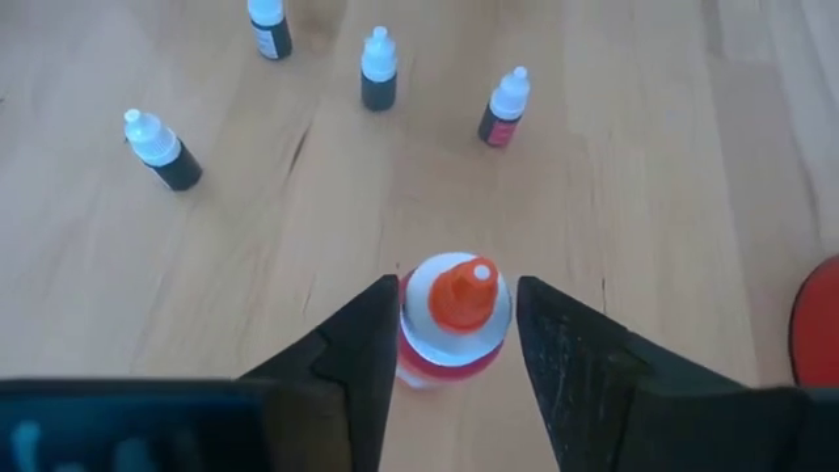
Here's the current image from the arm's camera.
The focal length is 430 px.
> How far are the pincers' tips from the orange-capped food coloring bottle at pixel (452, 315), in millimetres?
7
